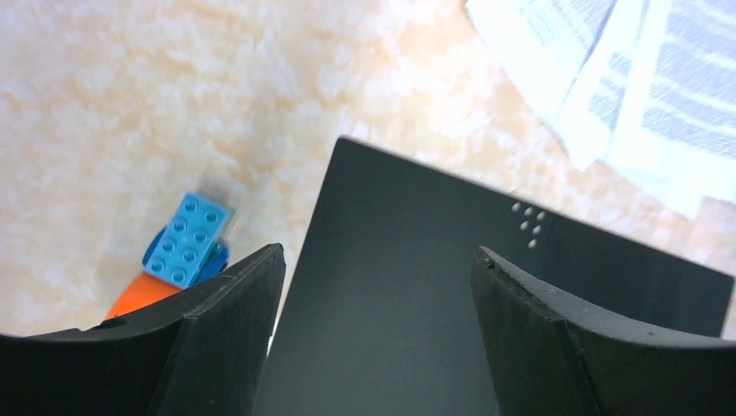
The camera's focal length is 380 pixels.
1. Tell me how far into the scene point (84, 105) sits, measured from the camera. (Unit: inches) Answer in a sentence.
In camera coordinates, point (84, 105) has a depth of 11.9 inches.
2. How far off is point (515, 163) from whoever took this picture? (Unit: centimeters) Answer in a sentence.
The distance between the lens and point (515, 163) is 37.8 centimeters.
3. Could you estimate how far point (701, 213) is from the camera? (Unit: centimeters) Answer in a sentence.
From the viewpoint of this photo, point (701, 213) is 42.4 centimeters away.
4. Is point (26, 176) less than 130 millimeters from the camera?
No.
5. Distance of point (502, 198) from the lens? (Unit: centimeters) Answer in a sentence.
Point (502, 198) lies at roughly 37.5 centimeters from the camera.
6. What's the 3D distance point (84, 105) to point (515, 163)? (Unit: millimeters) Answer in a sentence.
The estimated distance from point (515, 163) to point (84, 105) is 388 millimeters.
